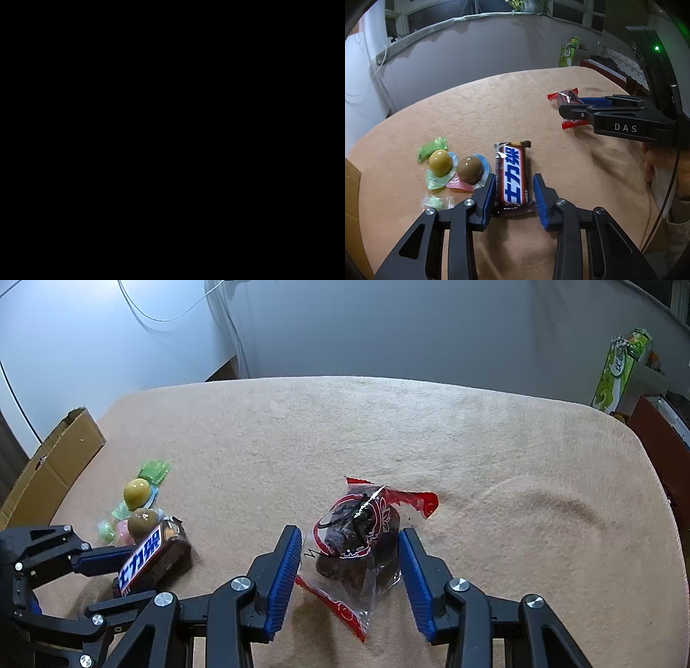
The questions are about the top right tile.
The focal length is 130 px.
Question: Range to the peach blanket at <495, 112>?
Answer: The peach blanket at <495, 112> appears at a camera distance of 7.6 inches.

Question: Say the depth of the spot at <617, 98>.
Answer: The depth of the spot at <617, 98> is 5.5 inches.

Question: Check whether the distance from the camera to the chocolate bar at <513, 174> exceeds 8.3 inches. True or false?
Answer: false

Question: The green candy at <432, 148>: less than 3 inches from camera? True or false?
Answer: false

